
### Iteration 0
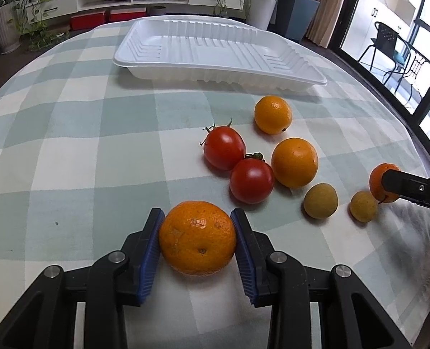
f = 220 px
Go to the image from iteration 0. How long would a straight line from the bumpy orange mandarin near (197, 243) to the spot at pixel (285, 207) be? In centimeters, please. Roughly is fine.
about 9 cm

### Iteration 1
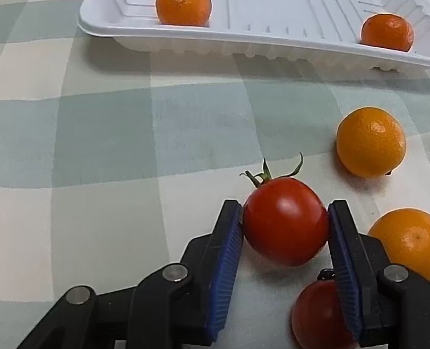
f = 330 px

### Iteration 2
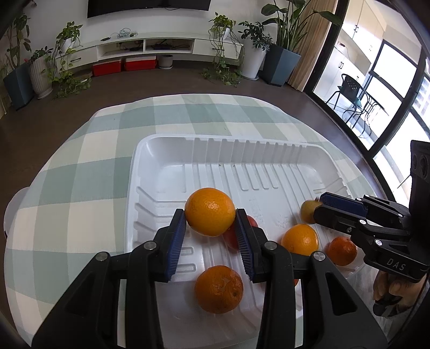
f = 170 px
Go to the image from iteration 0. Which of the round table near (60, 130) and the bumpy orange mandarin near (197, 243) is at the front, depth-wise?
the bumpy orange mandarin
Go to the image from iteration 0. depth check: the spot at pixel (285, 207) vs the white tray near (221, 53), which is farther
the white tray near (221, 53)
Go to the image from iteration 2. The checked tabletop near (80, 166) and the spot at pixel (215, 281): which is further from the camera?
the checked tabletop near (80, 166)
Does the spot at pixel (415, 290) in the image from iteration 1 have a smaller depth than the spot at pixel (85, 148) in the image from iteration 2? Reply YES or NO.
YES
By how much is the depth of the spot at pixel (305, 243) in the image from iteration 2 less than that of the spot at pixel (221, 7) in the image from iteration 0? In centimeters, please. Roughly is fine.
155 cm
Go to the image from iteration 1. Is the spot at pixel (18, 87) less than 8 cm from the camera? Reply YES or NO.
NO
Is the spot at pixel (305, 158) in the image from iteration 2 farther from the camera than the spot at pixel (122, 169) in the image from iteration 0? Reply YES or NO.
YES
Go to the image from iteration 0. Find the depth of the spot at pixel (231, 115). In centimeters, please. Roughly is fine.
about 22 cm
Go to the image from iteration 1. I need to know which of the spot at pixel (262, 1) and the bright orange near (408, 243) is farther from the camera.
the spot at pixel (262, 1)
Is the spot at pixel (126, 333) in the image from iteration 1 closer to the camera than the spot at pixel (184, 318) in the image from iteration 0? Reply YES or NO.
YES
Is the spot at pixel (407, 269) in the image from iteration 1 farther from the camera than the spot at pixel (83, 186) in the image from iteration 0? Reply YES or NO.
NO
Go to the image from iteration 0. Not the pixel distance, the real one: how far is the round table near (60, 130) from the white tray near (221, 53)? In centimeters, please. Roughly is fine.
about 27 cm
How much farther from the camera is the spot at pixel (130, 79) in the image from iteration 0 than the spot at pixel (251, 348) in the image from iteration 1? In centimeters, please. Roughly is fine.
11 cm
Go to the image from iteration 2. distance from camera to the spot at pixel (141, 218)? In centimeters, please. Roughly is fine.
about 12 cm
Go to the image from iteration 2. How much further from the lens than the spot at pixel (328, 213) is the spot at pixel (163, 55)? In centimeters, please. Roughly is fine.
about 137 cm
